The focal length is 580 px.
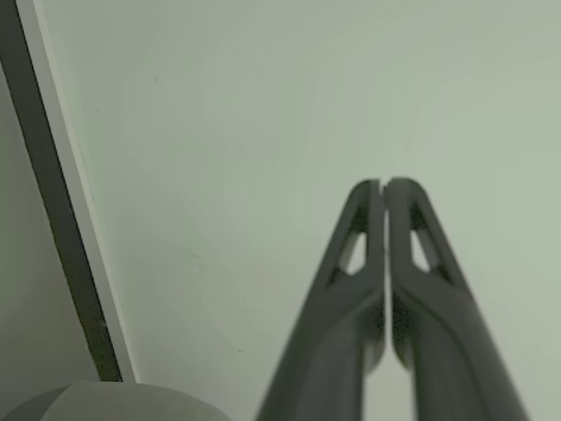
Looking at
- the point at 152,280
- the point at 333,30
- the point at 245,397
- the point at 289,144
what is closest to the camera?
the point at 333,30

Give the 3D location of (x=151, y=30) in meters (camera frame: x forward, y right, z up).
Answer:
(0.711, -0.154, 0.219)

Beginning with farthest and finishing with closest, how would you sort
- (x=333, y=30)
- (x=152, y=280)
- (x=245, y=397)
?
(x=245, y=397) > (x=152, y=280) > (x=333, y=30)

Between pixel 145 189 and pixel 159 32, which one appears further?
pixel 145 189

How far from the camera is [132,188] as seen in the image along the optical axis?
85.2 centimetres

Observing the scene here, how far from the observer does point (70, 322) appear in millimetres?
981

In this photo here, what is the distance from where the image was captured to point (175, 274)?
93.0 centimetres

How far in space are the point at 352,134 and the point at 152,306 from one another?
447mm

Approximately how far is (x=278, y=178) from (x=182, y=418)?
0.317 meters

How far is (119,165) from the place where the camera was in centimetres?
83.4

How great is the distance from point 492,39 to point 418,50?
88mm

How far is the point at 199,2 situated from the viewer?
26.82 inches

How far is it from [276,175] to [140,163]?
0.611ft

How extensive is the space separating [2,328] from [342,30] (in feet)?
1.926

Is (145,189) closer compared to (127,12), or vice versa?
(127,12)

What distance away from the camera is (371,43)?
671 mm

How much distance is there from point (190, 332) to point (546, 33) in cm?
70.9

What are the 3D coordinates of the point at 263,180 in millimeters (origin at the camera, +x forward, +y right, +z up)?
(808, -21, 43)

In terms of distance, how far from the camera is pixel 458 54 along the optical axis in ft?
2.161

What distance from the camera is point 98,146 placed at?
0.822 metres

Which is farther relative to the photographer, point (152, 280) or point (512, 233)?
point (152, 280)

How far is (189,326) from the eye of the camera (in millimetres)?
988

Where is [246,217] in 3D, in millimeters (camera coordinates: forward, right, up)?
(846, -45, -8)
